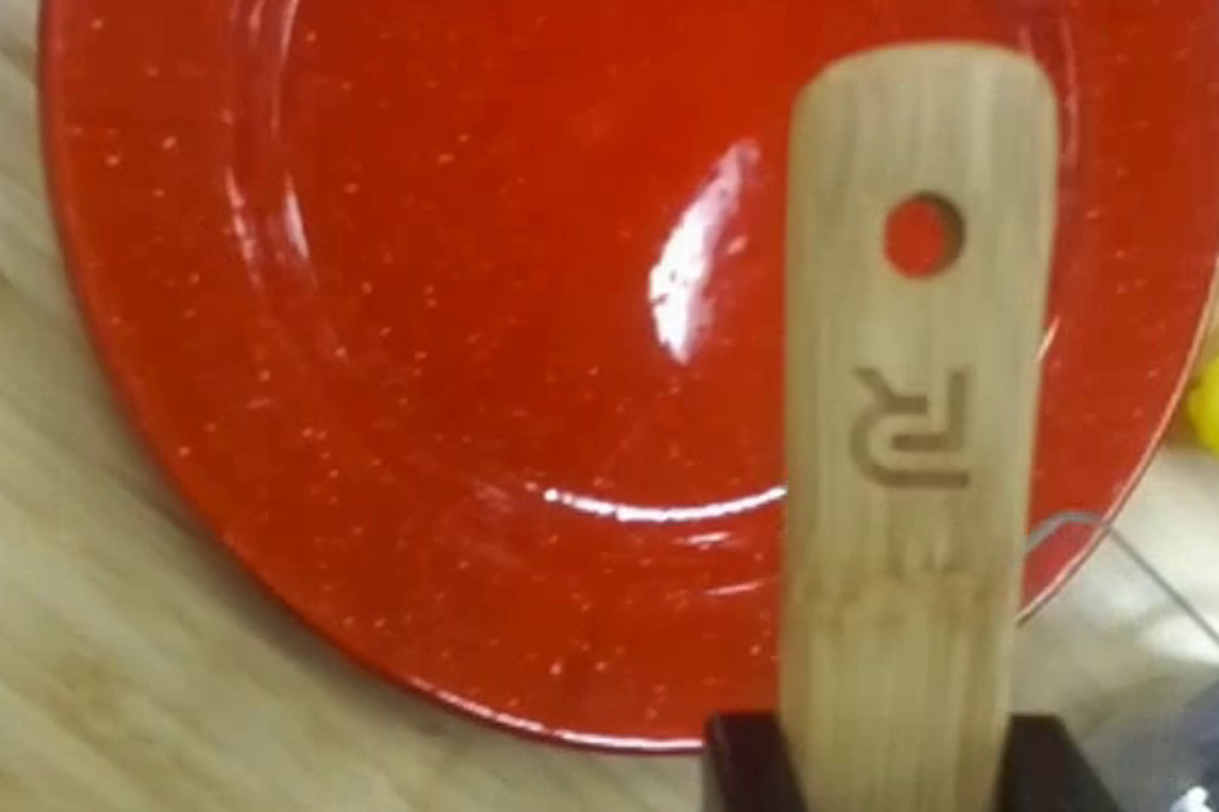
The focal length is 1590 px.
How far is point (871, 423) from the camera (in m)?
0.150
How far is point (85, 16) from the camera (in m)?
0.285
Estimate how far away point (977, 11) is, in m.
0.359
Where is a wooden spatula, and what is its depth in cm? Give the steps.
Location: (927, 120)
Edge pixels: (784, 557), (1020, 568)
Apparent size = √((1020 − 784)² + (568 − 557)²) = 236 px
Physical size ≈ 2.3 cm
Depth = focal length × physical size / apparent size = 1590 × 2.3 / 236 = 15.5 cm
